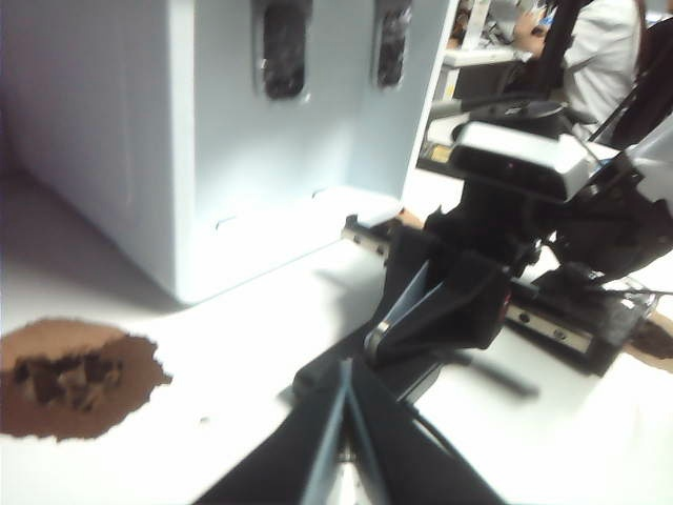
is the camera less than 70 centimetres away from the surface at 246,195
Format: JSON
=> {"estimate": true}
Estimate, in the real 3D scene, the distance from the surface at 246,195 to the surface at 222,399. (Unit: centimeters) Format: JSON
=> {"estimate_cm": 16.0}
What's the depth of the surface at 424,447 in this frame in centimeters? Format: JSON
=> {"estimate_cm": 6.6}
How far is the surface at 93,83 away from the surface at 384,126 in centimeters? Format: JSON
=> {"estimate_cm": 23.3}
